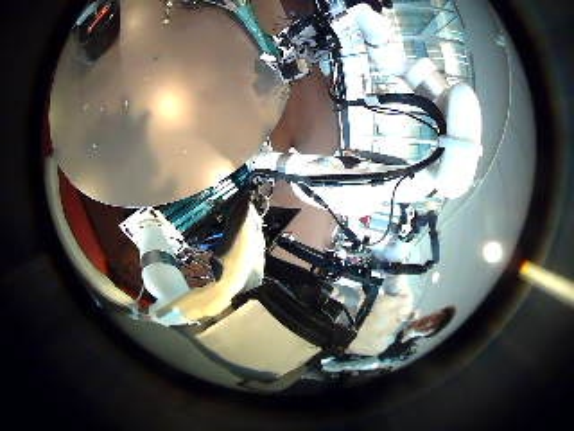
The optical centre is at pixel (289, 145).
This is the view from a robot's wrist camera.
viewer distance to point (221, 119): 32.1 cm
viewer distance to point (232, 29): 29.8 cm
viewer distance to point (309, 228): 245.7 cm
